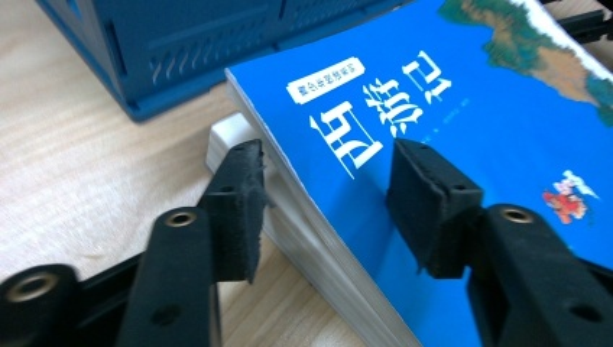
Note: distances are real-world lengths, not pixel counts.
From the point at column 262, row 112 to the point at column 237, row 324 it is 3.1 inches.
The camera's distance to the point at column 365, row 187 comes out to 4.1 inches.
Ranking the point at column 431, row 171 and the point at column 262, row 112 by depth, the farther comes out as the point at column 262, row 112.
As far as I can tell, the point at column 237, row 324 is 4.5 inches from the camera.
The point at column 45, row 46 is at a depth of 5.7 inches.
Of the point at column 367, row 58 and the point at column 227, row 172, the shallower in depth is the point at column 227, row 172.
